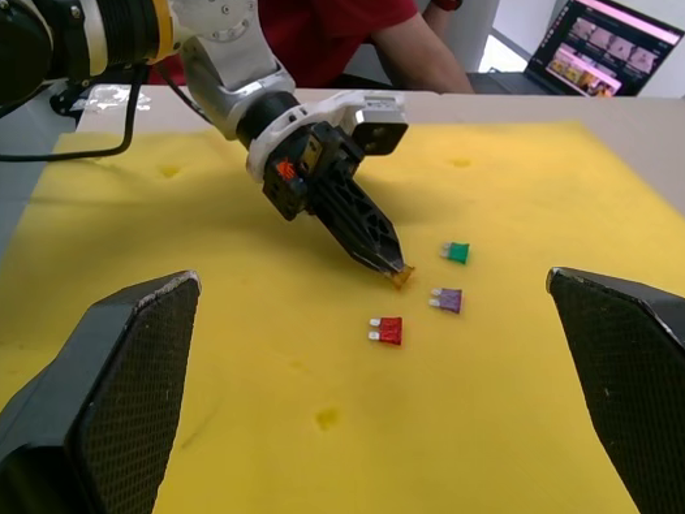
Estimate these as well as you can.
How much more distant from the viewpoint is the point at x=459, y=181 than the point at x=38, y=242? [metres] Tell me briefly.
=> My estimate is 0.111 metres.
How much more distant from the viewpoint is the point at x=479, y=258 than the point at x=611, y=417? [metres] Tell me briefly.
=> My estimate is 0.268 metres.
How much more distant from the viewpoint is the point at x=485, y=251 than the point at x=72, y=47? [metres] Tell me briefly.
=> My estimate is 0.094 metres.
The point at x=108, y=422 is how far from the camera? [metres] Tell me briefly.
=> Around 0.064 metres.
